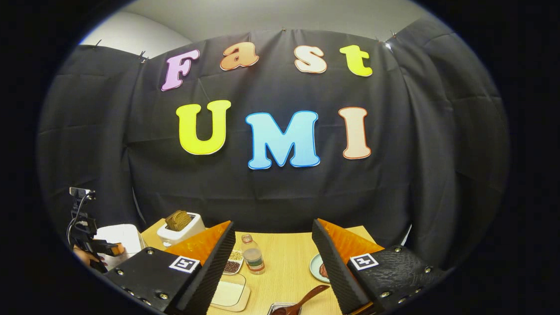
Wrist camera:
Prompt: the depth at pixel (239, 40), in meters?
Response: 0.74m.

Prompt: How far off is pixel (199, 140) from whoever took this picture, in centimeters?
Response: 76cm.

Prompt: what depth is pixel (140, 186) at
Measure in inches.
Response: 28in.

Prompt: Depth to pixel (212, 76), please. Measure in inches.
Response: 29in.

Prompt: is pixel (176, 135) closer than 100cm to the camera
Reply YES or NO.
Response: YES.

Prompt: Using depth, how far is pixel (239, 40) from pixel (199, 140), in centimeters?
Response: 78cm.

